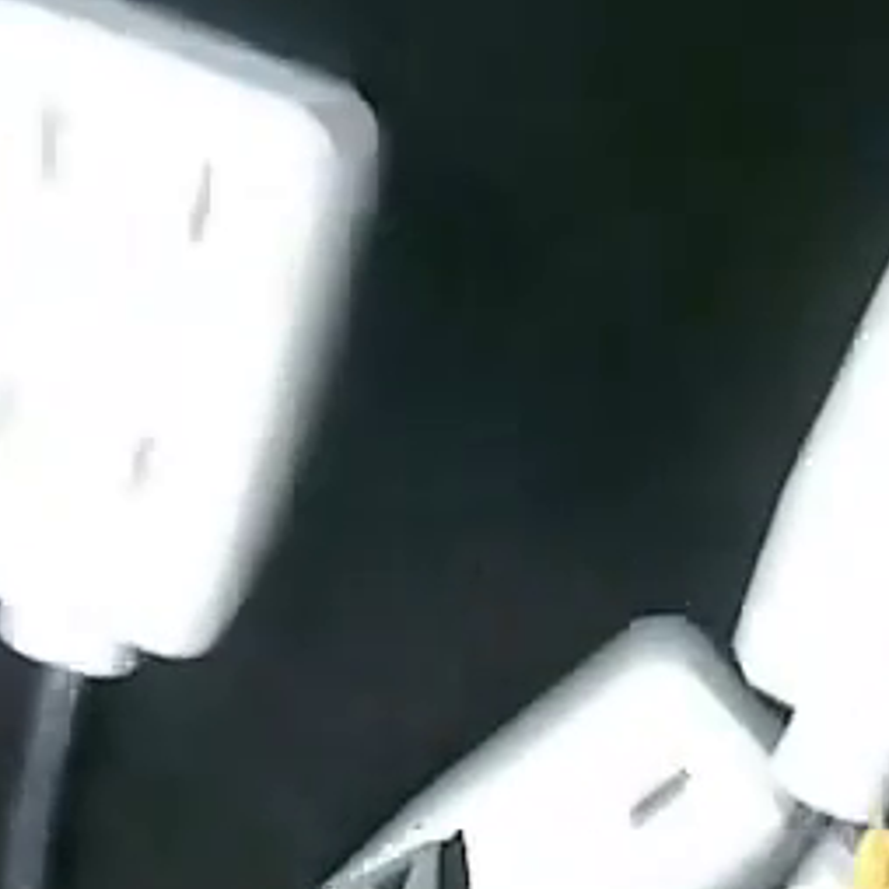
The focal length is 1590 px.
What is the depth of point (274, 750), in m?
0.163
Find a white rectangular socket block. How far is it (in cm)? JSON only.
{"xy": [148, 190], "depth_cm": 13.6}
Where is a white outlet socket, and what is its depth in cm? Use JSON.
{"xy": [617, 810], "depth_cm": 15.6}
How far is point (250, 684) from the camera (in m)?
0.161
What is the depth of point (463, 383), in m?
0.150
